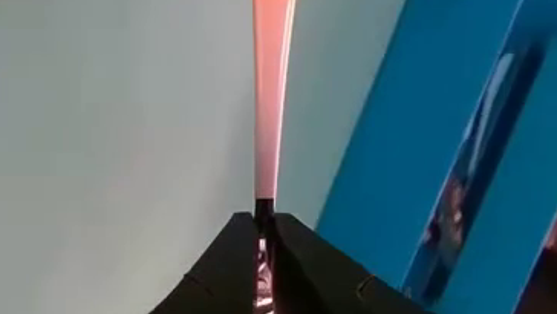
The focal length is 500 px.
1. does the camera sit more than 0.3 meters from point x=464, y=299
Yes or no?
yes
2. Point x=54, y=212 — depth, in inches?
I'd say 7.6 inches.
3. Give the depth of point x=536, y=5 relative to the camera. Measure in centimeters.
Estimated at 35.5 centimeters.
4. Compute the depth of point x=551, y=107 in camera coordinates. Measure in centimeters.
About 40.5 centimeters.
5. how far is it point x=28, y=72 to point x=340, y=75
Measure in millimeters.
Close to 171 millimeters.
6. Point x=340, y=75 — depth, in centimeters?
I'd say 28.7 centimeters.
